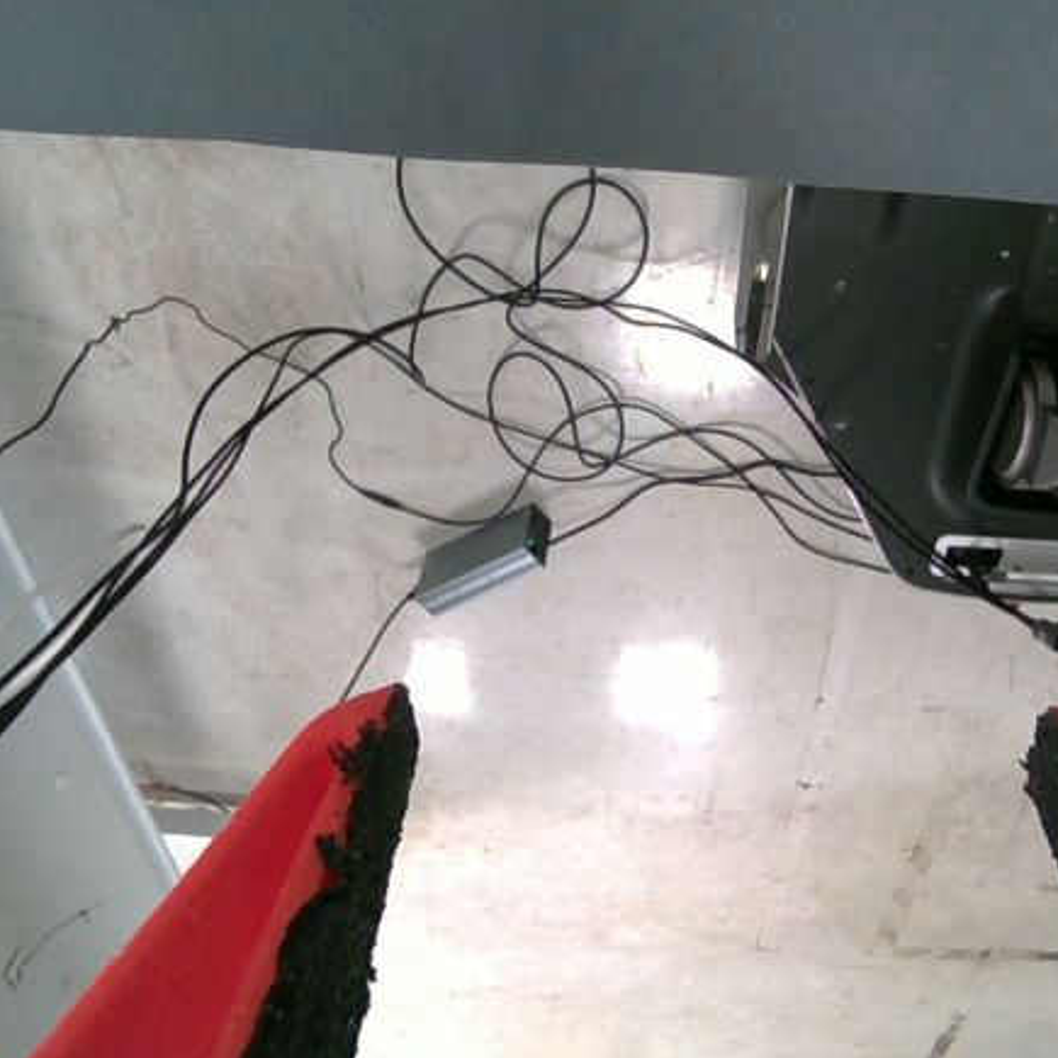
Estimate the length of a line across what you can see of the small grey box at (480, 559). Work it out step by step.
True span: about 21.8 cm
Opposite edges: (416, 589), (551, 527)
Span in the image = sqrt((551 - 416)^2 + (589 - 527)^2) = 149 px
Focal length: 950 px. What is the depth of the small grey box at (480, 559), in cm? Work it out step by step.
Depth = focal length * true span / span in the image = 950 * 21.8 / 149 = 139.0 cm
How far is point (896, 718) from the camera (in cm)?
169.2
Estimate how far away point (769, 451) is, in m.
1.330
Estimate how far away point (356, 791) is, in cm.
8.0
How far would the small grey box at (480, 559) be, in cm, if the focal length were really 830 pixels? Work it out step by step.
Depth = focal length * true span / span in the image = 830 * 21.8 / 149 = 121.4 cm
